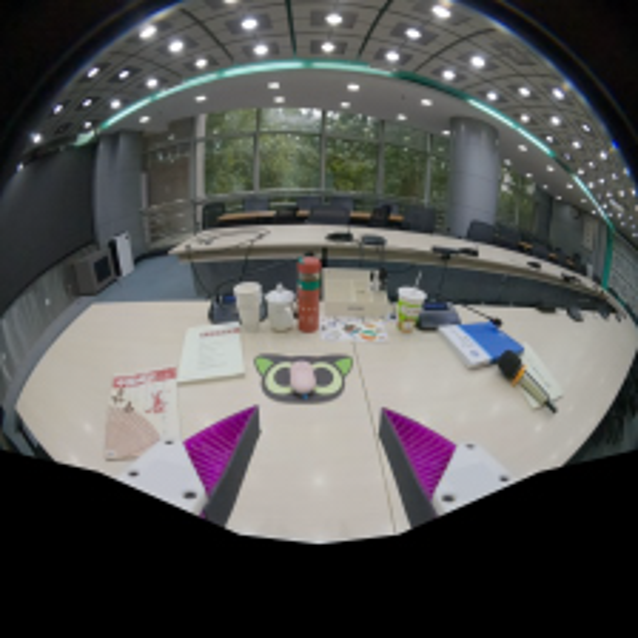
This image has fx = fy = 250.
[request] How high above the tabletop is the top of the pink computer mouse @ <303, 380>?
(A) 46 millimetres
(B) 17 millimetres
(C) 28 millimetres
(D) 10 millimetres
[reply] C
